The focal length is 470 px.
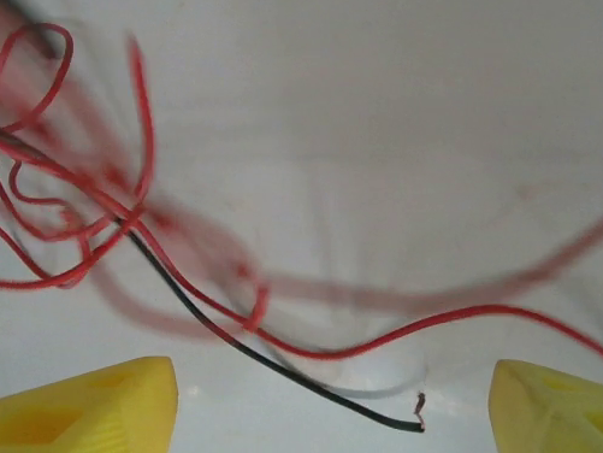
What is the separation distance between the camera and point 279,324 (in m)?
0.206

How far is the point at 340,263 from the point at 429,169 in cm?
5.1

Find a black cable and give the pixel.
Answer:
[408, 425]

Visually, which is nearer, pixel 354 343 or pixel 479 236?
pixel 479 236

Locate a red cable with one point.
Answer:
(425,323)

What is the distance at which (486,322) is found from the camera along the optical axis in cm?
16.9

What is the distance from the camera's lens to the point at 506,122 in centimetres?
15.7

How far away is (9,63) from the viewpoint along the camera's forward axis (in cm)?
25.8

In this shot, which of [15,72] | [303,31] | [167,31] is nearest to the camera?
[303,31]

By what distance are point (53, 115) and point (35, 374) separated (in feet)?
0.483

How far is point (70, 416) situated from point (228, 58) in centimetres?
16.2

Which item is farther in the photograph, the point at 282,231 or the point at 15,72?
the point at 15,72

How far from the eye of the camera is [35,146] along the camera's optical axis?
0.257 metres

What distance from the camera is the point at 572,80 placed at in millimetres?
147

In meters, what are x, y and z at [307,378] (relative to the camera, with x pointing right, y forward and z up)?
(0.003, 0.203, -0.065)

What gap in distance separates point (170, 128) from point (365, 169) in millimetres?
95

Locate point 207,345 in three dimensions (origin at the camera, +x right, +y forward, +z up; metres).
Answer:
(-0.043, 0.224, -0.055)

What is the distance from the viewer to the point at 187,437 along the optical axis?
0.775 ft

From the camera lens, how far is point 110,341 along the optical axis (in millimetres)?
250
